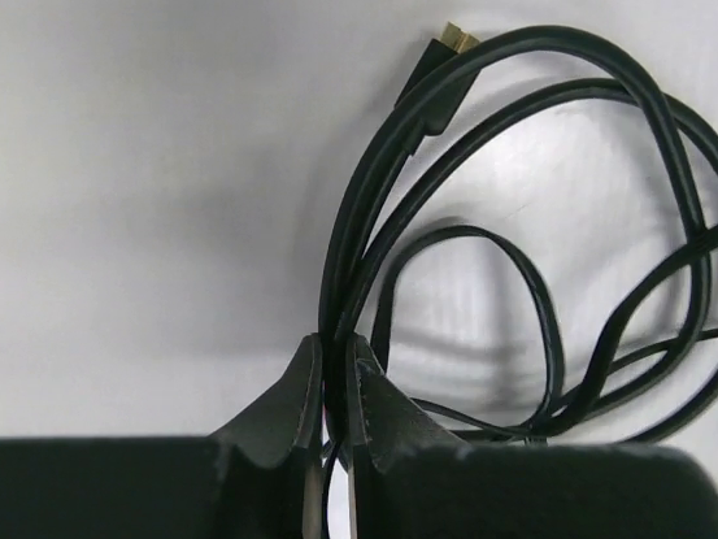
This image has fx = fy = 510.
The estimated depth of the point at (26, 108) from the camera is 14.2 centimetres.
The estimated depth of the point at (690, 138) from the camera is 15.0 centimetres.
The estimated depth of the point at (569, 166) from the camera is 15.5 centimetres.
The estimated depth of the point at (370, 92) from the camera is 14.6 centimetres.
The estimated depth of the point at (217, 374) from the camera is 16.9 centimetres.
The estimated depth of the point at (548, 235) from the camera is 16.0 centimetres.
